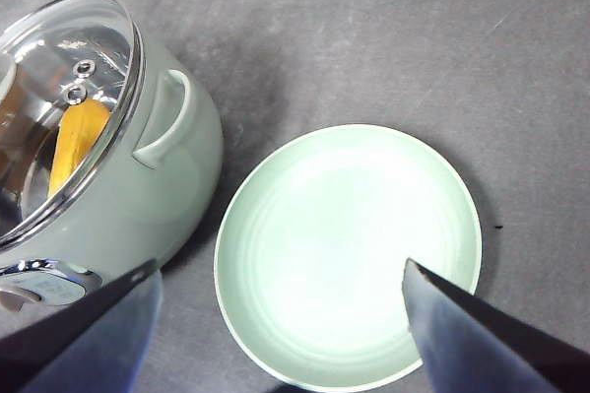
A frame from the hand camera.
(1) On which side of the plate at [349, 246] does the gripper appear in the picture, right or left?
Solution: left
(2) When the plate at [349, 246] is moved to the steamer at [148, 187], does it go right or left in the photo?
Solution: left
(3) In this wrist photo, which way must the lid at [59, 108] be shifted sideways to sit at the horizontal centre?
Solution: right
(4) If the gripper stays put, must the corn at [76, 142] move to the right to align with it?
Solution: yes
